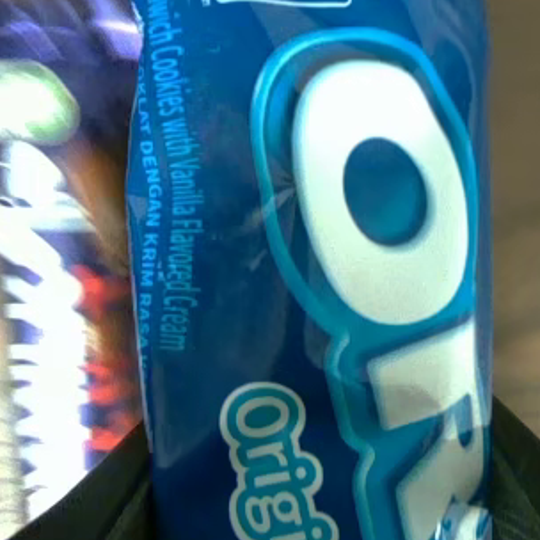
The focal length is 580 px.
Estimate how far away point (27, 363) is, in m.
0.104
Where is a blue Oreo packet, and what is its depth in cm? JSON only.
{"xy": [309, 176], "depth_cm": 6.5}
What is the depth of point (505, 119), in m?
0.117
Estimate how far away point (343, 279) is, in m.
0.065
